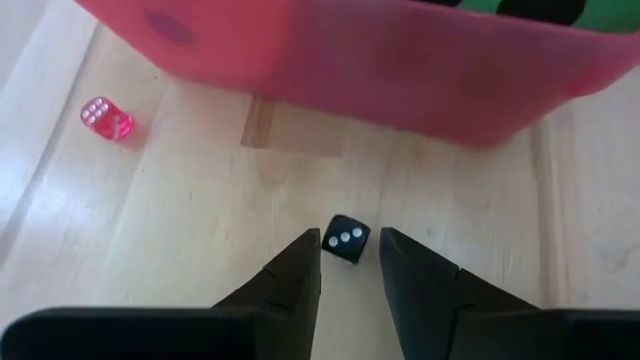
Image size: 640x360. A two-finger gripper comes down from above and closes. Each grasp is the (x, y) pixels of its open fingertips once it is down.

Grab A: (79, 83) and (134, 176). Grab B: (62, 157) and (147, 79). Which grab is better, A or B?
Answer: A

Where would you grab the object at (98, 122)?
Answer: [[92, 92], [134, 153]]

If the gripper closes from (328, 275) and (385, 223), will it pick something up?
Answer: Yes

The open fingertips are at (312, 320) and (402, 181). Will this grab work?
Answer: No

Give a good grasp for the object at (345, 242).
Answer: [[300, 219], [394, 260]]

